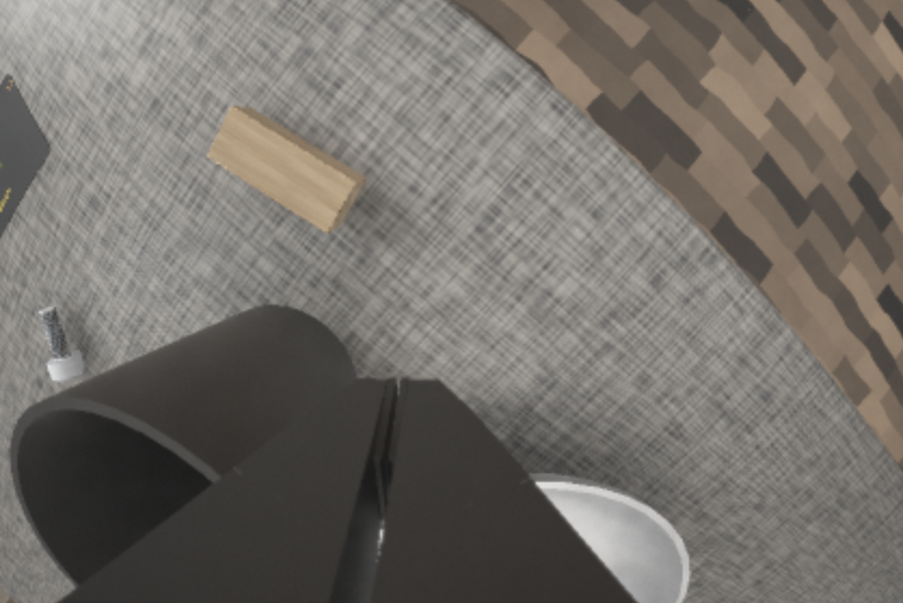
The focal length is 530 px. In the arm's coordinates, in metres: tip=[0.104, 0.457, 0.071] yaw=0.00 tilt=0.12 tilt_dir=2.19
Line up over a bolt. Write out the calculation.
Bolt: pixel (59, 344)
Where the gripper would land: (441, 277)
Error right in the picture ≈ -0.181 m
Error up in the picture ≈ -0.035 m
Picture right, in the arm's axes = (cos(yaw), sin(yaw)) = (cos(0.00), sin(0.00)) = (1.000, 0.000)
Picture up, in the arm's axes = (-sin(yaw), cos(yaw)) = (0.000, 1.000)
Move = error right × picture right + error up × picture up = -0.181 × (1.000, 0.000) + (-0.035) × (0.000, 1.000) = (-0.181, -0.035) m
Target = tip + move = (0.104, 0.457) + (-0.181, -0.035) = (-0.077, 0.422) m
Distance to move = √((-0.181)² + (-0.035)²) = 0.184 m
Lined up to begin with (within 0.02 m)? 0.184 ≥ 0.02, so no
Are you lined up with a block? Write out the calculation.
Block: pixel (286, 167)
Where the gripper would land: (441, 277)
Error right in the picture ≈ -0.050 m
Error up in the picture ≈ 0.042 m
Picture right, in the arm's axes = (cos(yaw), sin(yaw)) = (cos(0.00), sin(0.00)) = (1.000, 0.000)
Picture up, in the arm's axes = (-sin(yaw), cos(yaw)) = (0.000, 1.000)
Move = error right × picture right + error up × picture up = -0.050 × (1.000, 0.000) + 0.042 × (0.000, 1.000) = (-0.050, 0.042) m
Target = tip + move = (0.104, 0.457) + (-0.050, 0.042) = (0.054, 0.499) m
Distance to move = √((-0.050)² + 0.042²) = 0.065 m
Lined up (within 0.02 m)? 0.065 ≥ 0.02, so no
